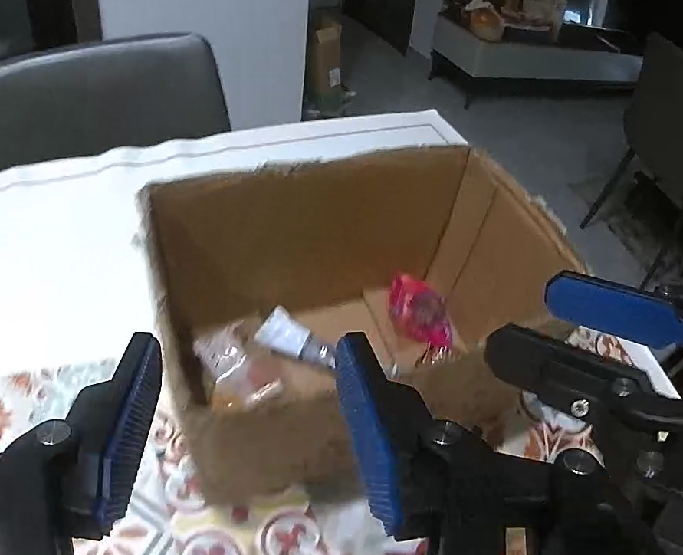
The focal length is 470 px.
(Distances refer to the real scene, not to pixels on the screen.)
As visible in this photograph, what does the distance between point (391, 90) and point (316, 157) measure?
1.99m

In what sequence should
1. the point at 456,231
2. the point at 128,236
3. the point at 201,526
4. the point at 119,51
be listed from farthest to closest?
the point at 119,51, the point at 128,236, the point at 456,231, the point at 201,526

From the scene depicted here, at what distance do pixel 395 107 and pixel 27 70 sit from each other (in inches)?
77.13

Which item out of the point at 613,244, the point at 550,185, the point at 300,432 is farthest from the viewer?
the point at 550,185

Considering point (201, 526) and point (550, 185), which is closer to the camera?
point (201, 526)

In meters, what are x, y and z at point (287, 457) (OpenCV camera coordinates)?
(-0.025, 0.093, 0.231)

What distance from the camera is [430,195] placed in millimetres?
344

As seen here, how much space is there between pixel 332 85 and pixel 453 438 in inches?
61.18

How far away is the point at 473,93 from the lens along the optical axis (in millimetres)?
2343

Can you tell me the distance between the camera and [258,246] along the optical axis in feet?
1.03

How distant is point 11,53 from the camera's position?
100.1 cm

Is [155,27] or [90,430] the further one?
[155,27]

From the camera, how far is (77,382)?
0.32m

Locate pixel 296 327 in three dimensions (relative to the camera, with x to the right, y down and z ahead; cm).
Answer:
(-3.4, 3.8, 35.6)

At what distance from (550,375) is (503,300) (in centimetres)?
21.6

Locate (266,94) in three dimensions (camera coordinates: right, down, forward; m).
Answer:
(-0.225, -0.574, 1.391)

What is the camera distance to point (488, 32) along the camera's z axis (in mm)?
1994

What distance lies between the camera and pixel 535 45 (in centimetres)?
214.4

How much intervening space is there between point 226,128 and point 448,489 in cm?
59.8

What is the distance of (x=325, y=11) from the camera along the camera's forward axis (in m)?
3.17

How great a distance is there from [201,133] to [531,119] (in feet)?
7.43

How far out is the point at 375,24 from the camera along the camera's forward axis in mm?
2927

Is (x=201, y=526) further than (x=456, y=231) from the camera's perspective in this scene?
No
